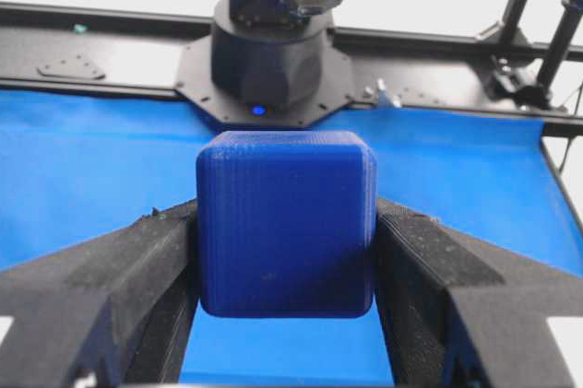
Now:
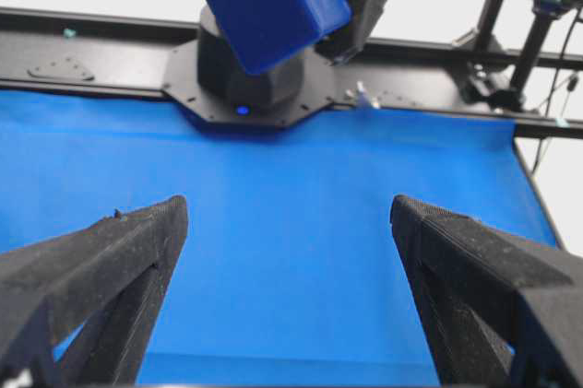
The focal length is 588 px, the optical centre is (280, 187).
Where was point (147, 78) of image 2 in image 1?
[159, 77]
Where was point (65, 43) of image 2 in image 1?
[75, 40]
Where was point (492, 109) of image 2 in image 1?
[518, 106]
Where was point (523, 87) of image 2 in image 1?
[550, 82]
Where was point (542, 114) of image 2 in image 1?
[571, 112]
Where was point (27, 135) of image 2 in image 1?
[36, 137]
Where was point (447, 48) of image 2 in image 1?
[470, 41]
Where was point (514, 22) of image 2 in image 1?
[540, 13]
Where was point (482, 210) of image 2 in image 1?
[509, 215]
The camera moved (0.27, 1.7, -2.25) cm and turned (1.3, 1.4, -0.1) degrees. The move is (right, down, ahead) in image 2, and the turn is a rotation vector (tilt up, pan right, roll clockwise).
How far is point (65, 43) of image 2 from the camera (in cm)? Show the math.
Match in image 1: (75, 40)
Lens distortion: small
Corrected for the turn = (75, 40) rotated by (-1.3, -1.4, 0.1) degrees = (60, 52)
Disparity in y = 52 - 43 = 9 px, too small to triangulate
Depth ~ 75.6 cm
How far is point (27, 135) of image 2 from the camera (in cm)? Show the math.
Match in image 1: (36, 137)
Lens distortion: small
Corrected for the turn = (36, 137) rotated by (-1.3, -1.4, 0.1) degrees = (19, 150)
Disparity in y = 150 - 135 = 15 px
Pixels from centre = 150 - 187 = -37 px
Depth = (focal length * move down - pixels from centre * move ahead) / disparity = (588 * 1.7 - (-37) * (-2.25)) / 15 = (999.6 - 83.25) / 15 = 916.35 / 15 = 61.1 cm
